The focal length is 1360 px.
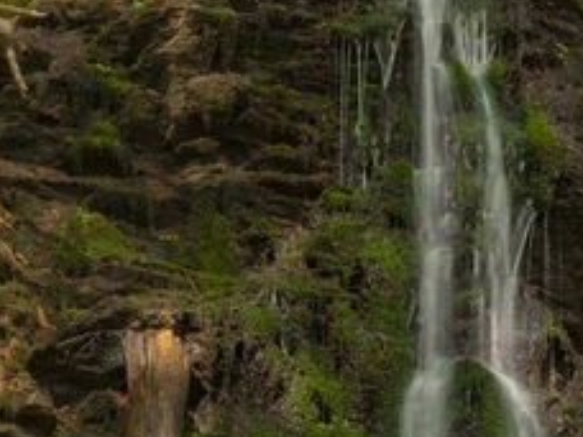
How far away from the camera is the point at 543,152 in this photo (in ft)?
29.7

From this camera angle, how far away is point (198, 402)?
761 centimetres

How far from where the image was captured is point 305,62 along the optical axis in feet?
31.6

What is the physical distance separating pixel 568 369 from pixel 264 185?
2306 mm

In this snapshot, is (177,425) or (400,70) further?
(400,70)

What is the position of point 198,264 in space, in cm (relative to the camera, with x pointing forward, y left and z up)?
(856, 58, -29)

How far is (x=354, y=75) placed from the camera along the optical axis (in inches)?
379

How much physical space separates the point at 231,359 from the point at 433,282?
5.25 feet

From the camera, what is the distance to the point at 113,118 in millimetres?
9139

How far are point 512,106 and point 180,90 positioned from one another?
2.29 m

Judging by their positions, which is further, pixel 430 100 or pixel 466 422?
pixel 430 100

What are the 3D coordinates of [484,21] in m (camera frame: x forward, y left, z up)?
(9.87, -1.38, 1.40)

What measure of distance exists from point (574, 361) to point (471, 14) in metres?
2.79

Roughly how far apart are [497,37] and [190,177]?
251 centimetres

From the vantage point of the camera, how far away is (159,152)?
9.13 metres

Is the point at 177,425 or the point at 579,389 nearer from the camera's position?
the point at 177,425

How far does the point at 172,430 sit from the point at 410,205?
2713mm

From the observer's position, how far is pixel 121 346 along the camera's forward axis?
7647 millimetres

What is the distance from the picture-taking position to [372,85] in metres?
9.60

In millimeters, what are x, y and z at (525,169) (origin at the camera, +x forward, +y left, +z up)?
(9053, -1553, 321)

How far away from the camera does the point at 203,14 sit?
9.54m
